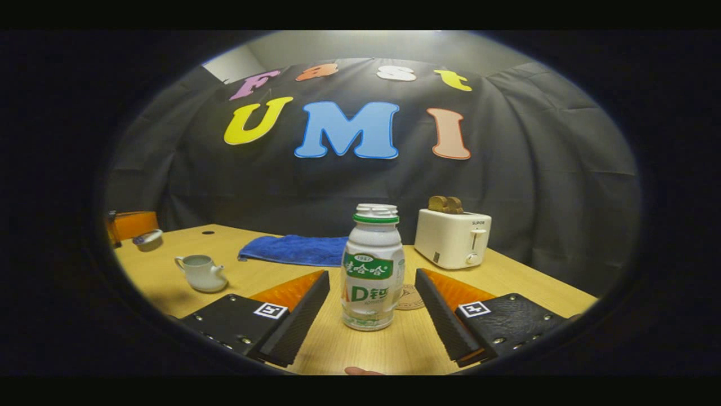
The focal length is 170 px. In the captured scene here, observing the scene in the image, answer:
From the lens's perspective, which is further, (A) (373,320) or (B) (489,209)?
(B) (489,209)

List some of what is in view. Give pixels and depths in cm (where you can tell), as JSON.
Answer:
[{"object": "wooden table", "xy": [529, 282]}, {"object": "folded blue towel", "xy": [292, 250], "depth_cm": 36.6}, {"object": "round coaster", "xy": [410, 297], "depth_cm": 23.7}, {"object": "white water bottle", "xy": [372, 268]}, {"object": "white teapot", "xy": [200, 272]}, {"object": "teapot lid", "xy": [147, 239]}]

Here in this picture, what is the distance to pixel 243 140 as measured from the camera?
510 millimetres

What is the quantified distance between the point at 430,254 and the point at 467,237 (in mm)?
119

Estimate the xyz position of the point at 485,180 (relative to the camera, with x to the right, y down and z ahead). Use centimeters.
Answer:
(49.4, -16.0, 51.8)

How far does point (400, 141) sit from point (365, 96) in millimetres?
259

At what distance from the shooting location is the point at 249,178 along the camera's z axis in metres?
0.550

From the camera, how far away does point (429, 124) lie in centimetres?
49.6

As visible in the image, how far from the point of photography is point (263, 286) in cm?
22.9

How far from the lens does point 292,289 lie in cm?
10.5

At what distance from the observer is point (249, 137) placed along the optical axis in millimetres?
507

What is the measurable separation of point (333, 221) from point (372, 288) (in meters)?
0.441

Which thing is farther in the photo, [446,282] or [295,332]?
[446,282]

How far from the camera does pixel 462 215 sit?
344mm

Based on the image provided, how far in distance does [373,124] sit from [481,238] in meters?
0.513

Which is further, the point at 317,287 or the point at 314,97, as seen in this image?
the point at 314,97

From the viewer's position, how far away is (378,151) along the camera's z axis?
522 mm

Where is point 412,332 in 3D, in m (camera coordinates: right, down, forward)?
(0.064, 0.164, 0.152)
